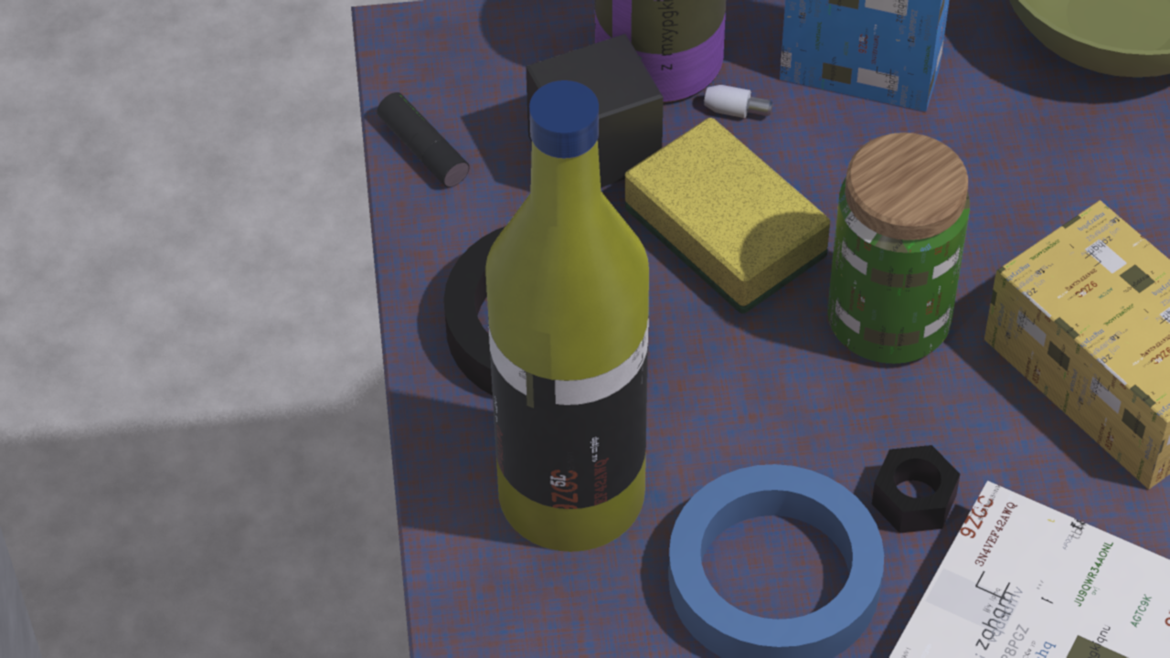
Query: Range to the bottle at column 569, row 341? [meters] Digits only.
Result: 1.31
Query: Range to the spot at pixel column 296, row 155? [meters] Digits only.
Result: 2.75
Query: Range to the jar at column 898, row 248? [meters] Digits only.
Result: 1.44
